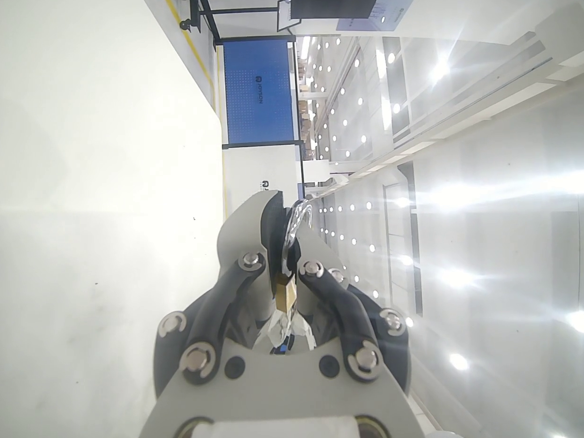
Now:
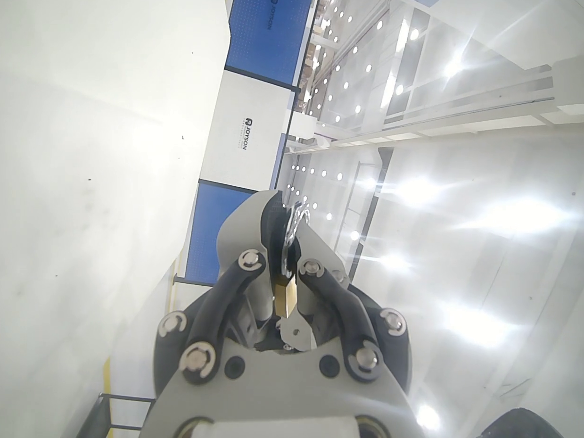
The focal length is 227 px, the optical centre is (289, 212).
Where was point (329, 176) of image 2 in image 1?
[358, 208]
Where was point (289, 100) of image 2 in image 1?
[295, 153]
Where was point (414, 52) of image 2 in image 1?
[395, 72]
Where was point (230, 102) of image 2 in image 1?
[245, 172]
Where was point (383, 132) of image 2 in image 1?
[396, 150]
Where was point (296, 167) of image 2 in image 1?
[323, 210]
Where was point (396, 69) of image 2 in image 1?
[386, 92]
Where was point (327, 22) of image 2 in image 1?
[310, 79]
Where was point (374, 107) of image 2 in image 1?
[378, 131]
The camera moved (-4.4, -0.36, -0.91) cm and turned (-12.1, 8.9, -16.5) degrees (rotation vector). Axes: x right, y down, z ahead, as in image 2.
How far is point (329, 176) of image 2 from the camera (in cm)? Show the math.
In image 1: (358, 208)
Lens distortion: small
Without the rotation = (358, 208) rotated by (12.1, -8.9, 16.5) degrees = (327, 175)
Shift in x = 327 - 329 = -2 px, too small to triangulate
Depth by eye: about 617.2 cm
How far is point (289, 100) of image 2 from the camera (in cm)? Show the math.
In image 1: (295, 153)
Lens distortion: small
Without the rotation = (295, 153) rotated by (12.1, -8.9, 16.5) degrees = (284, 98)
Shift in x = 284 - 289 = -5 px, too small to triangulate
Depth by eye: about 281.2 cm
